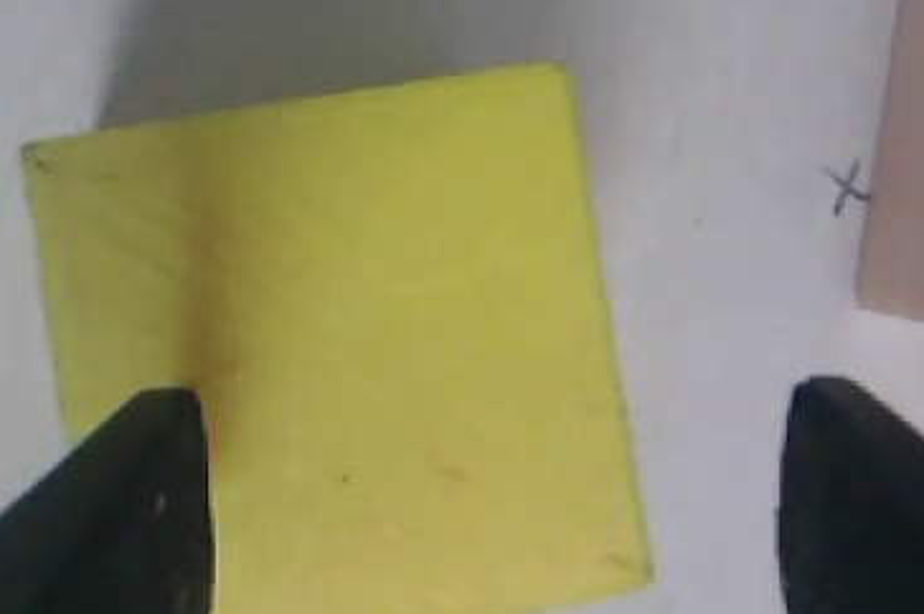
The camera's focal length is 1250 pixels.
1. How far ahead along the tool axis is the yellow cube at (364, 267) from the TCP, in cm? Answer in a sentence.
Along where the gripper points, the separation between its tips and the yellow cube at (364, 267) is 2.2 cm.
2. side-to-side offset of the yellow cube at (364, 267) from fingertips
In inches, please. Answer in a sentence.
To be in line with the yellow cube at (364, 267), the fingertips should slide 0.5 in to the left.
